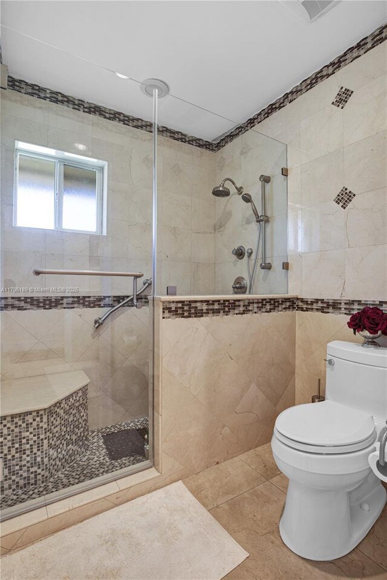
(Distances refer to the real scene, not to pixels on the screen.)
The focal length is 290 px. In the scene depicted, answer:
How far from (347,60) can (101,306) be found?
2185 millimetres

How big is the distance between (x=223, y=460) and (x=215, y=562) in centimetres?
64

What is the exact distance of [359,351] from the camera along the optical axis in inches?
59.6

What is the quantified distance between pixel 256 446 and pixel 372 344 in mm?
1005

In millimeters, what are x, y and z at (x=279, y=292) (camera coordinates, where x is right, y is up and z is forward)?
(646, -16, 2170)

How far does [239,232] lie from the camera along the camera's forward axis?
216cm

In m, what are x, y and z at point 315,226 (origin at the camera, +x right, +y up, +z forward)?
(0.85, 0.44, 2.02)

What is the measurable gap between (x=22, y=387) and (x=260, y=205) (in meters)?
1.94

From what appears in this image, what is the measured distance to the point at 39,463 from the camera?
142 cm

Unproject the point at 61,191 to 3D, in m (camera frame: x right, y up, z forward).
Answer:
(-0.73, 0.54, 1.59)

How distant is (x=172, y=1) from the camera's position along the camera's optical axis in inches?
59.1

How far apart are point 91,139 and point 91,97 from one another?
0.45 meters

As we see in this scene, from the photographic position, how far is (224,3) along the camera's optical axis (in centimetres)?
151

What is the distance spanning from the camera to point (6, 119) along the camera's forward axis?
4.79 ft

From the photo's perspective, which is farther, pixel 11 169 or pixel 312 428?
pixel 11 169

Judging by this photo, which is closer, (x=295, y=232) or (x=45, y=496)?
(x=45, y=496)

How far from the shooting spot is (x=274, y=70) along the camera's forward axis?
6.59ft

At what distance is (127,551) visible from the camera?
1193mm

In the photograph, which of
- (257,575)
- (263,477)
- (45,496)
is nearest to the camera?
(257,575)

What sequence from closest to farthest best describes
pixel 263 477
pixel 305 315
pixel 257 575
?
pixel 257 575
pixel 263 477
pixel 305 315

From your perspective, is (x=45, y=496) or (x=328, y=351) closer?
(x=45, y=496)

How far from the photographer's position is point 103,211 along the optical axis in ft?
5.68

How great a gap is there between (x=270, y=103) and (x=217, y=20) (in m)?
0.88
